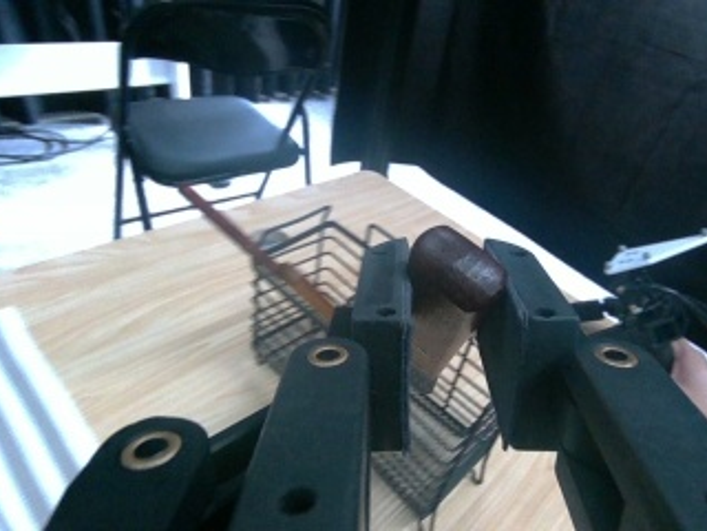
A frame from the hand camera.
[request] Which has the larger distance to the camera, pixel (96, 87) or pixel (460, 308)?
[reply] pixel (96, 87)
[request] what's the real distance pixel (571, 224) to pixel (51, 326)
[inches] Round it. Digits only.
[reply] 53
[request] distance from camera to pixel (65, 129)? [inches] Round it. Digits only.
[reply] 79
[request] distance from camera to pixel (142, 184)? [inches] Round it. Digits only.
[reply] 42
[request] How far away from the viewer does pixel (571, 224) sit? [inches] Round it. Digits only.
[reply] 55
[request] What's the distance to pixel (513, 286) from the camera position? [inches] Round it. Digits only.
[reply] 3
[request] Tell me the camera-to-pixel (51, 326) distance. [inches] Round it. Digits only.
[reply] 17
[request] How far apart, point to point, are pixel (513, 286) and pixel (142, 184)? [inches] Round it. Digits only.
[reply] 44
